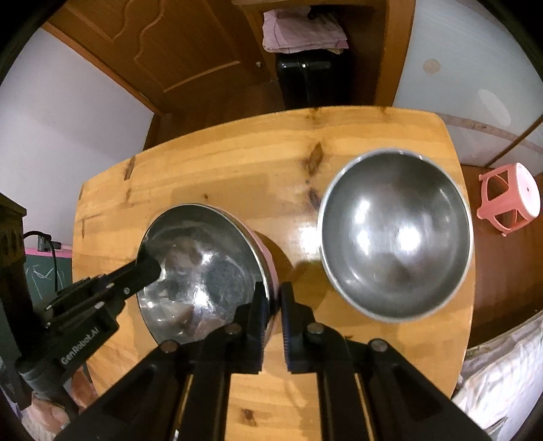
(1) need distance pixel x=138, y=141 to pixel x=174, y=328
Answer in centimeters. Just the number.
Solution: 138.4
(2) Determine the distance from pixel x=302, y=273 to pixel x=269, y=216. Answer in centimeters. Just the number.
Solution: 6.0
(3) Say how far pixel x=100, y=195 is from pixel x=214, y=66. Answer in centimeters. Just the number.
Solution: 105.5
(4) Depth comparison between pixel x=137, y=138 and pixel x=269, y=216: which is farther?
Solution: pixel x=137, y=138
